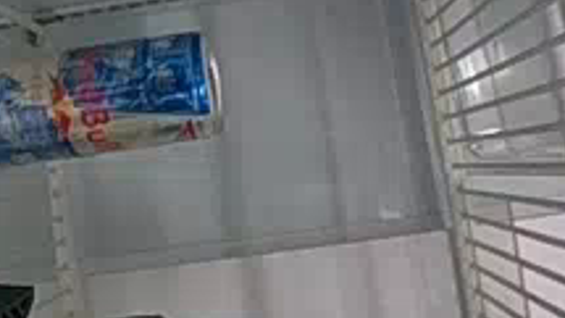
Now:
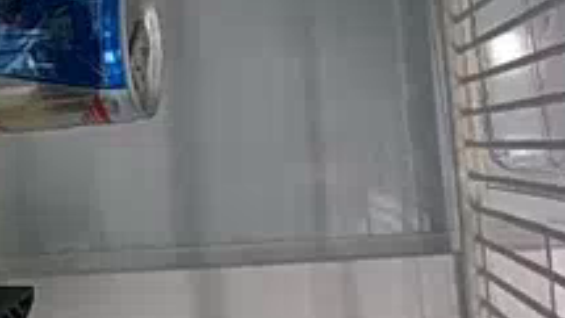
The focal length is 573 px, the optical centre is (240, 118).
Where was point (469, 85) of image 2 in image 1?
[446, 95]
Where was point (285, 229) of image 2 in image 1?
[311, 221]
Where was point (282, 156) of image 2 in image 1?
[305, 162]
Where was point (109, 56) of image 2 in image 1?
[199, 93]
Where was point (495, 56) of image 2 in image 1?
[464, 72]
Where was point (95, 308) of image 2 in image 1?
[165, 294]
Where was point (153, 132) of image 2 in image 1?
[207, 148]
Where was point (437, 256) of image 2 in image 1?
[434, 232]
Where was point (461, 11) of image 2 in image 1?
[435, 39]
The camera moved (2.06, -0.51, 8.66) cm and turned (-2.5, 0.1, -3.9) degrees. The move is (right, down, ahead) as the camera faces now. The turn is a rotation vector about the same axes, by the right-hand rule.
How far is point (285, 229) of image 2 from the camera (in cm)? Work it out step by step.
In image 1: (311, 221)
Lens distortion: small
Without the rotation = (311, 221) rotated by (2.5, -0.1, 3.9) degrees = (303, 200)
Disparity in y = 200 - 229 = -29 px
Pixels from centre = 200 - 118 = 82 px
Depth = (focal length · move down - pixels from centre · move ahead) / disparity = (573 · (-0.51) - 82 · 8.66) / (-29) = (-292.23 - 710.12) / (-29) = -1002.35 / (-29) = 34.6 cm
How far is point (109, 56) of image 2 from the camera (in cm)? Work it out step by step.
In image 1: (199, 93)
Lens distortion: small
Without the rotation = (199, 93) rotated by (2.5, -0.1, 3.9) degrees = (201, 65)
Disparity in x = 201 - 109 = 92 px
Pixels from centre = 201 - 240 = -39 px
Depth = (focal length · move right - pixels from centre · move ahead) / disparity = (573 · 2.06 - (-39) · 8.66) / 92 = (1180.38 - (-337.74)) / 92 = 1518.12 / 92 = 16.5 cm
